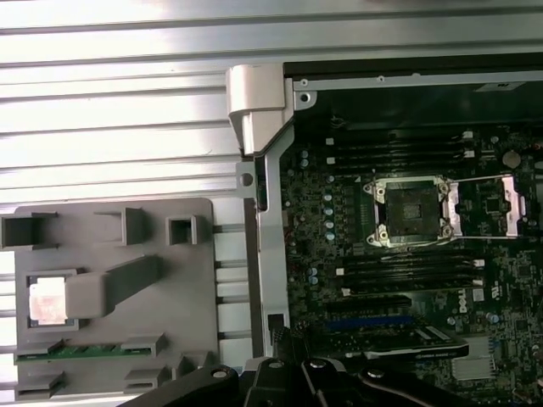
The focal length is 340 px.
pixel <175, 170> depth (from camera)	37.8 cm.
pixel <281, 125> or pixel <103, 262> in front	Pixel <281, 125>.
pixel <272, 321> z distance from camera	20.8 cm.
